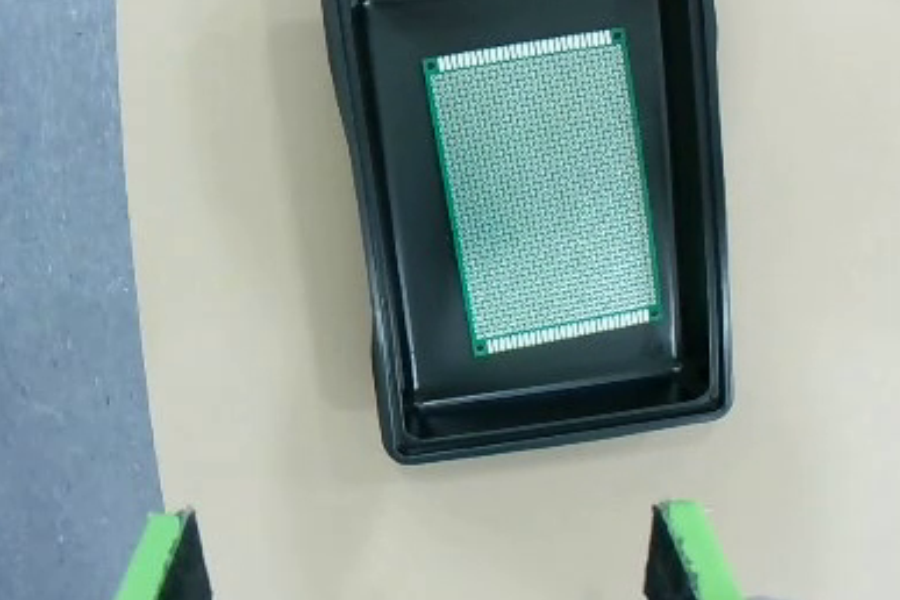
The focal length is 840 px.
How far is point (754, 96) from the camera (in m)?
0.323
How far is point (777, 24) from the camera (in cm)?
31.7
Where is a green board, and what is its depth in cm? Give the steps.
Position in the image: (531, 117)
Edge pixels: (523, 44), (573, 335)
Apparent size = sqrt((573 - 523)**2 + (335 - 44)**2) = 295 px
Actual size ~ 11.8 cm
Depth = focal length * actual size / apparent size = 840 * 11.8 / 295 = 33.6 cm
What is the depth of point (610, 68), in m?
0.316
